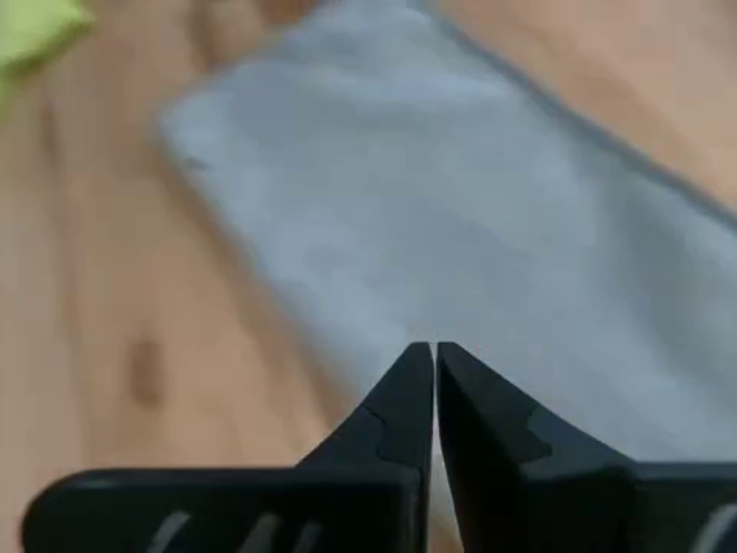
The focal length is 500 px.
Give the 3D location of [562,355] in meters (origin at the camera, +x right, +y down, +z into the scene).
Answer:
(0.068, 0.028, 0.172)

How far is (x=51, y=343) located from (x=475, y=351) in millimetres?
189

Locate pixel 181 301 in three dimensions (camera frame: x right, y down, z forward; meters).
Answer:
(-0.081, 0.011, 0.221)

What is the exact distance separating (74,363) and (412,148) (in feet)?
0.58

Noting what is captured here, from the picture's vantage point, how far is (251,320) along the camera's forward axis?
0.685 feet

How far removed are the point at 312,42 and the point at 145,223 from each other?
130 millimetres

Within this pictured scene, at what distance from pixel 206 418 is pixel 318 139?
0.443 feet

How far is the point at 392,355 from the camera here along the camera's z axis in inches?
7.39

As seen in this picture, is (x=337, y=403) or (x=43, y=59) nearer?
(x=337, y=403)

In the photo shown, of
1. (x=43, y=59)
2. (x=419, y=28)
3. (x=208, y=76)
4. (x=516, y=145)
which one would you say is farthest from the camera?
(x=43, y=59)

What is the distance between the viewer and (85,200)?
10.30 inches

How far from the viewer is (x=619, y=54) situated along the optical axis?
0.22 m

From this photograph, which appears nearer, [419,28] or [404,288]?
[404,288]

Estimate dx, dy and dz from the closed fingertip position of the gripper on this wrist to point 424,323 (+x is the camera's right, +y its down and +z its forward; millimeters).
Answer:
(7, -1, 81)

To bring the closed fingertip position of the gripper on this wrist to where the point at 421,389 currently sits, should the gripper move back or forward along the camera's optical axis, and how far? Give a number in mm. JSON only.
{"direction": "back", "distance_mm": 28}

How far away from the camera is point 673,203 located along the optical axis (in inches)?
7.26

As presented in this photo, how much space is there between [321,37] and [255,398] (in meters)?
0.19

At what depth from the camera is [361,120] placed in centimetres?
23.9

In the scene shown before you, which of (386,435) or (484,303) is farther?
(484,303)

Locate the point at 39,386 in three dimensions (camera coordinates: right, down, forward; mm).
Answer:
(-144, 48, 221)

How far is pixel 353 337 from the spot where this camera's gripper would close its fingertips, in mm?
88

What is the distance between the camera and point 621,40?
8.71 inches

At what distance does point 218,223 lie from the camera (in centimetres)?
23.4

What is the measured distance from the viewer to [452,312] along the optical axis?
0.19 m

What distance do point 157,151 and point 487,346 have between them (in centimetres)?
19.7

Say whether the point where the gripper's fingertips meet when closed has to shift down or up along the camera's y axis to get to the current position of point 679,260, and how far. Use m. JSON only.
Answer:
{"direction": "up", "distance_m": 0.025}

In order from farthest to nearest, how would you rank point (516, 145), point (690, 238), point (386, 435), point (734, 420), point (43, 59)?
point (43, 59) → point (516, 145) → point (690, 238) → point (734, 420) → point (386, 435)
